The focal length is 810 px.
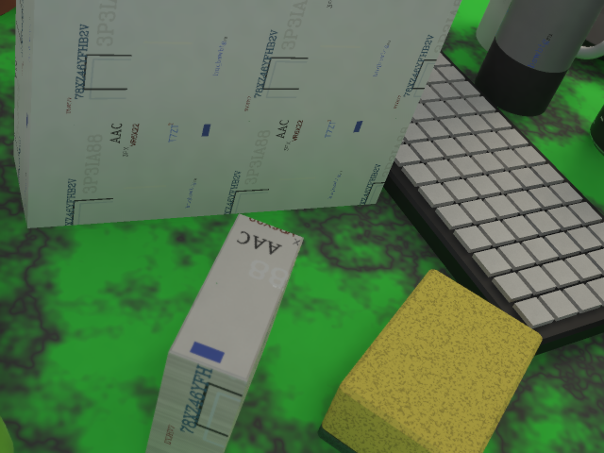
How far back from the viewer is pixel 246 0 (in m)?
0.357

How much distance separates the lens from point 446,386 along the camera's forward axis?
0.351 m

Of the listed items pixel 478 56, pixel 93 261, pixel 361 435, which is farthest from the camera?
pixel 478 56

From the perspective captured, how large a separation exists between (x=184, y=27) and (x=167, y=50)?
1.3 centimetres

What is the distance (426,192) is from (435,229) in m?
0.029

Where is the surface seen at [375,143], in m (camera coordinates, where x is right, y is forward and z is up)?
(0.041, 0.453, 0.046)

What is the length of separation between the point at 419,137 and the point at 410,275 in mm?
113

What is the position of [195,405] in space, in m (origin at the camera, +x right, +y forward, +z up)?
(-0.039, 0.299, -0.066)

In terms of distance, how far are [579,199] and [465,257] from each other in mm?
115

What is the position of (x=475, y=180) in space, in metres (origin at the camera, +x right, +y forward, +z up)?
(0.109, 0.507, 0.029)

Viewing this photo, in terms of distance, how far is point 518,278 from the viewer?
1.475 feet

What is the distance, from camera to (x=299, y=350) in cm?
39.6

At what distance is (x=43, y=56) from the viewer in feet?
1.120

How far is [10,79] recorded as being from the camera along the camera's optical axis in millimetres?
491

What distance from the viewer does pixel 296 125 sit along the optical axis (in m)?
0.421

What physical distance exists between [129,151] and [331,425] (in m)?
0.163

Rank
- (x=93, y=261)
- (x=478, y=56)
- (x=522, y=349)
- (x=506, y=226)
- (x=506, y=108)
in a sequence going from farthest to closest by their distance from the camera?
(x=478, y=56)
(x=506, y=108)
(x=506, y=226)
(x=93, y=261)
(x=522, y=349)

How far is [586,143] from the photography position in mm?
608

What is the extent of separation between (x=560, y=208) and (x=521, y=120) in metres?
0.121

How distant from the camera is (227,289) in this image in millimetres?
310

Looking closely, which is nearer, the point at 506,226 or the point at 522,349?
the point at 522,349

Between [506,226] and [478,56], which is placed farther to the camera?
[478,56]

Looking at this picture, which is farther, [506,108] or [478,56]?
[478,56]
